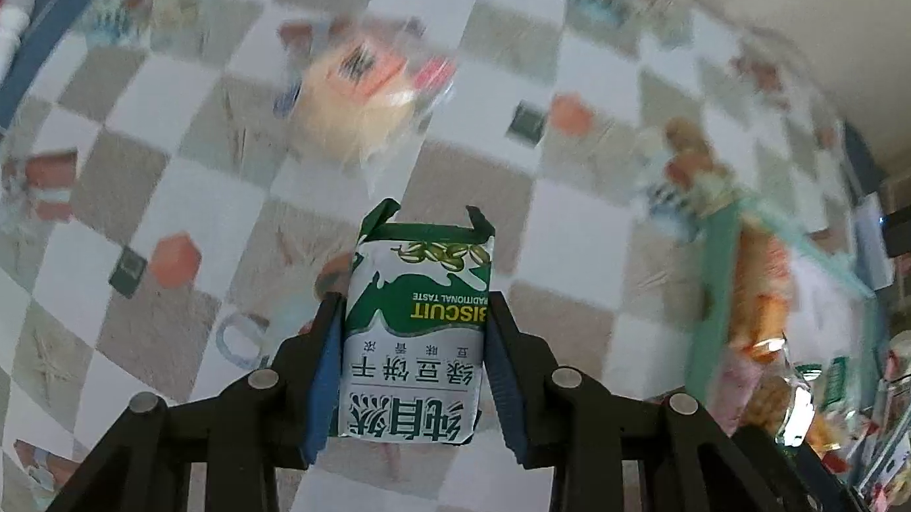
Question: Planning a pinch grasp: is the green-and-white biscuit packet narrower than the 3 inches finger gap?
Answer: Yes.

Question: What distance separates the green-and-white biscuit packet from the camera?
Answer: 4.1 inches.

